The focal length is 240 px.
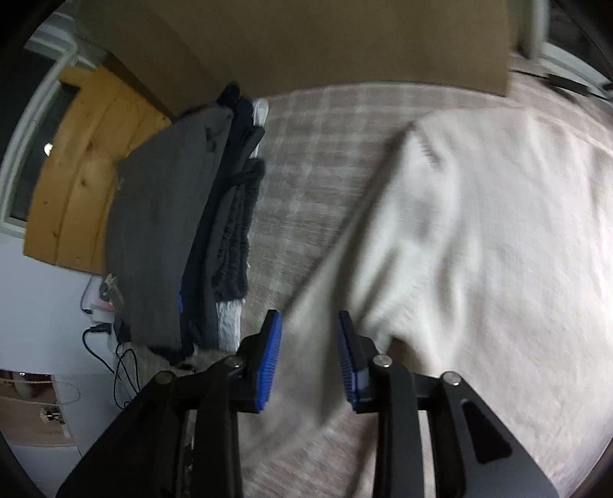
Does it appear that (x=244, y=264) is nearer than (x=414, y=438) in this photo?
No

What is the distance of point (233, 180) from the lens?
201 millimetres

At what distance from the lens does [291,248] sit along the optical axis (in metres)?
0.202

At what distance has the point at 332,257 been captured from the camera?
0.183 meters

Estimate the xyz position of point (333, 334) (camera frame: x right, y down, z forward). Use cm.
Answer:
(2.0, 6.0, 17.1)

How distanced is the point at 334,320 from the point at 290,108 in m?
0.235

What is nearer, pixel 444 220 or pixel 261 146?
pixel 444 220

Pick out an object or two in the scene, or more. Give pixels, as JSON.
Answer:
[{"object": "wooden headboard", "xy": [84, 161]}]

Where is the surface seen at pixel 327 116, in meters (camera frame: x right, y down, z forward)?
(0.021, -0.142, 0.210)

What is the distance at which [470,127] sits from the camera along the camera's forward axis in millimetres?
140

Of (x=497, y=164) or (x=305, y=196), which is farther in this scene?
(x=305, y=196)

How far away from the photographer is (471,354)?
0.120 meters

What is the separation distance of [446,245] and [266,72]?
0.279 m

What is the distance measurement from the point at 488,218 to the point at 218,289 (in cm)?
22.6

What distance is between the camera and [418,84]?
0.168 m

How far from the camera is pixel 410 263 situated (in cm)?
15.3

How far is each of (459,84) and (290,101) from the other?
7.66 inches

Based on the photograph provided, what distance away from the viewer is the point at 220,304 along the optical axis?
0.683 feet
